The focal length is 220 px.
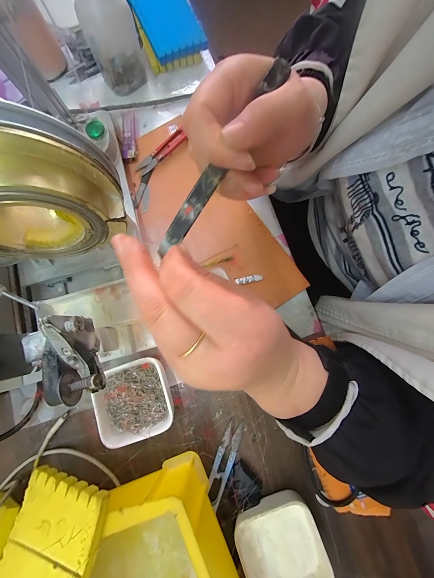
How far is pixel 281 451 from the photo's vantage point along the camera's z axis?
0.266 metres

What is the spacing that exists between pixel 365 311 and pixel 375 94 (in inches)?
7.55

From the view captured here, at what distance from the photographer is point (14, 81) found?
0.239 meters

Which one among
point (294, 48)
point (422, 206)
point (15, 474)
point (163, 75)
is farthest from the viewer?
point (163, 75)

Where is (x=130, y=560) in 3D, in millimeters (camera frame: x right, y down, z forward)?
(-93, 291, 233)

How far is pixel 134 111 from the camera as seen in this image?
34.2cm

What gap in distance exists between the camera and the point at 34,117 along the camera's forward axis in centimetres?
12.4

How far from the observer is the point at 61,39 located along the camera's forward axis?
1.202ft

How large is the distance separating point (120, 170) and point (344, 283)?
14.45 inches

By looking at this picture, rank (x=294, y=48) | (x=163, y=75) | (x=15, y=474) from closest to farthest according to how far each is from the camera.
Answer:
(x=294, y=48), (x=15, y=474), (x=163, y=75)

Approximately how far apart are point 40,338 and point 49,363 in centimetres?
2.6

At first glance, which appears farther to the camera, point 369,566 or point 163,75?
point 163,75

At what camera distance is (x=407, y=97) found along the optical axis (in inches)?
6.65

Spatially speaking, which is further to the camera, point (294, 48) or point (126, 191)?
point (126, 191)

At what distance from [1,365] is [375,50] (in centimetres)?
39.2

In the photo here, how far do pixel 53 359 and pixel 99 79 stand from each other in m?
0.450

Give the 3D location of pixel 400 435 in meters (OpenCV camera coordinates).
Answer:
(0.141, 0.113, 0.169)

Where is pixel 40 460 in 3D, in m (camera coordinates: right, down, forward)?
(-0.207, 0.201, 0.256)

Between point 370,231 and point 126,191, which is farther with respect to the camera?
point 126,191

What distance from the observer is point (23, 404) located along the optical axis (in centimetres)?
27.2

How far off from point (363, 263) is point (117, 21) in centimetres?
42.9

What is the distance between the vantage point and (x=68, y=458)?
0.261 m

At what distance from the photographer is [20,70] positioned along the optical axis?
0.761 feet
